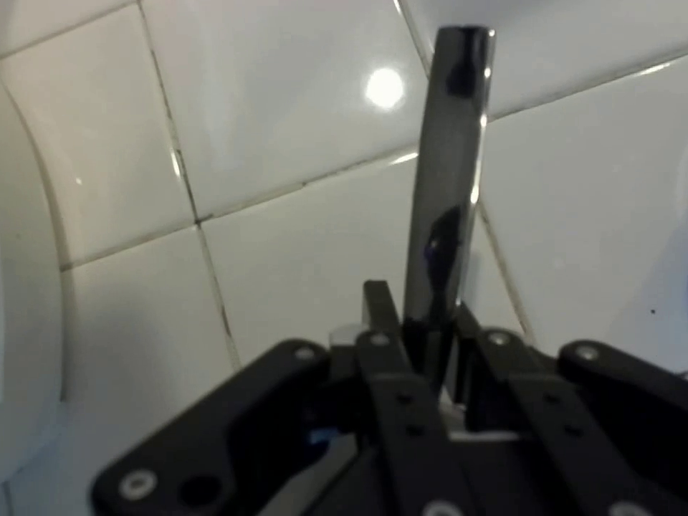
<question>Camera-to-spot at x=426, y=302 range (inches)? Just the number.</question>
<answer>5.5</answer>
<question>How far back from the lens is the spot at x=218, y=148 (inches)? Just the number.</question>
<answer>8.9</answer>
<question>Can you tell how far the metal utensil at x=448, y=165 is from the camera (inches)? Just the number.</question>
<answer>5.0</answer>
